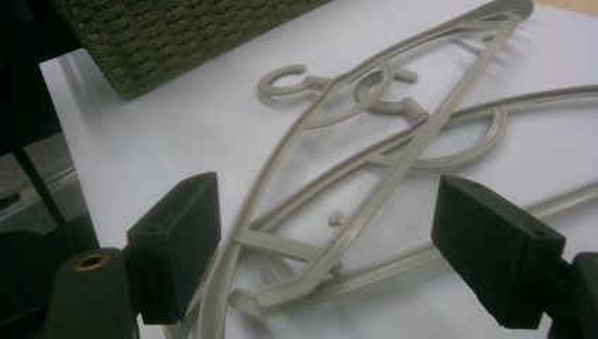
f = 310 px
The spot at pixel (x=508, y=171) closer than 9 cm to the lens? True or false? false
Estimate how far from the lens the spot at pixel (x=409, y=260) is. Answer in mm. The spot at pixel (x=409, y=260) sits about 171 mm away.
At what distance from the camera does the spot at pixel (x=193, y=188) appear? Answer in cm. Estimated at 8.6 cm.
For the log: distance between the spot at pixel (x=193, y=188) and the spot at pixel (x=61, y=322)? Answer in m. I'd say 0.042 m.
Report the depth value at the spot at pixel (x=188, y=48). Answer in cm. About 34.2 cm from the camera.
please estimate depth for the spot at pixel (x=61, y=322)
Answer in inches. It's about 1.9 in away.
